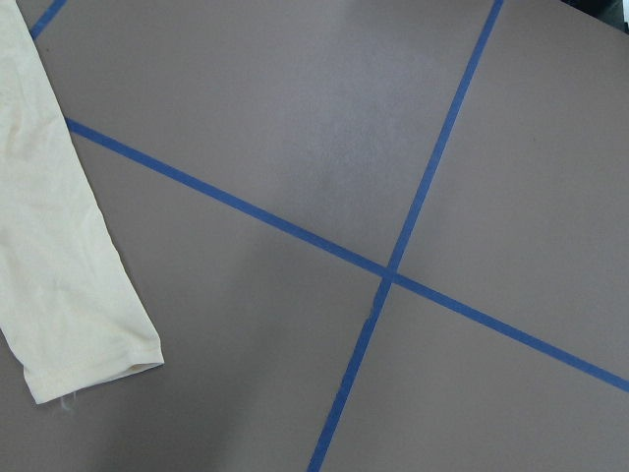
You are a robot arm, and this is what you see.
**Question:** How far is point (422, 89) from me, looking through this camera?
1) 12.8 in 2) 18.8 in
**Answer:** 2)

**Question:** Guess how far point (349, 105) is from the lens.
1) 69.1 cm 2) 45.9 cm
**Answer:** 2)

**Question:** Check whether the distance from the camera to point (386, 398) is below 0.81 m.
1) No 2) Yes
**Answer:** 2)

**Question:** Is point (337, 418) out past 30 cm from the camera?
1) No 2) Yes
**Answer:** 2)

